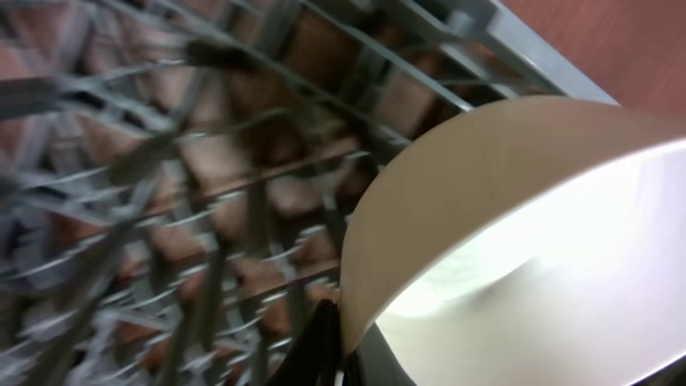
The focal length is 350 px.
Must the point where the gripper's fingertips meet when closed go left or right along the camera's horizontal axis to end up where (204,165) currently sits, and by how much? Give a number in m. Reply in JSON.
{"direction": "left", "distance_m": 0.077}

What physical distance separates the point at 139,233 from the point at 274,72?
0.396 feet

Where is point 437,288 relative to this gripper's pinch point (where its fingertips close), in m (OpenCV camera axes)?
(0.040, 0.004, 0.045)

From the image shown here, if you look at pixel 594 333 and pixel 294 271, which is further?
pixel 294 271

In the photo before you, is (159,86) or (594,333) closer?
(594,333)

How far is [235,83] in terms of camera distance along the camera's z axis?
18.7 centimetres

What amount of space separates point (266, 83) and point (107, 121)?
84 millimetres

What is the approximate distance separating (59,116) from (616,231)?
0.821ft

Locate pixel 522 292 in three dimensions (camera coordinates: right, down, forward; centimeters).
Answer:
(7.5, 4.1, 14.2)

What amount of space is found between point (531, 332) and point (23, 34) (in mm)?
258

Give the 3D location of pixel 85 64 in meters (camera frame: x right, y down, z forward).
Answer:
(-0.125, -0.062, 0.168)

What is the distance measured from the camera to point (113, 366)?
8.55 inches

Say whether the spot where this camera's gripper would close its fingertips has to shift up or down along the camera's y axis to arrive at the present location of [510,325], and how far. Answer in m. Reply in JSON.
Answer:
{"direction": "down", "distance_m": 0.020}

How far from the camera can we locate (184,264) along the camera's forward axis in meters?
0.212

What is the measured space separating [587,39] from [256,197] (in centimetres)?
24.4

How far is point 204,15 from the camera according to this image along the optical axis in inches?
6.76

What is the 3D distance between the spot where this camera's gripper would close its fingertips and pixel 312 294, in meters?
0.147

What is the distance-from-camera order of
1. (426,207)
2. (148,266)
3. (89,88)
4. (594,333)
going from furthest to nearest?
(148,266), (89,88), (594,333), (426,207)

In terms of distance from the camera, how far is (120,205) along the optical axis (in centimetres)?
19.3

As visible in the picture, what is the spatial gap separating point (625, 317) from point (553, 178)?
0.102 m

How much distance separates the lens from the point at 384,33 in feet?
0.634

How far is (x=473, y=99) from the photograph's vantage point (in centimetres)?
21.9

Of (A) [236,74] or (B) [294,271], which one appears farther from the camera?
(B) [294,271]

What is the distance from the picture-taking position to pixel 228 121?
0.193 meters

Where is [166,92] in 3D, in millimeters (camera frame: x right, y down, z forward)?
(-91, -52, 181)

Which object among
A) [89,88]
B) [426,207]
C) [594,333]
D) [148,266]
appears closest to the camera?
[426,207]

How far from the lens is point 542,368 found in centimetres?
13.1
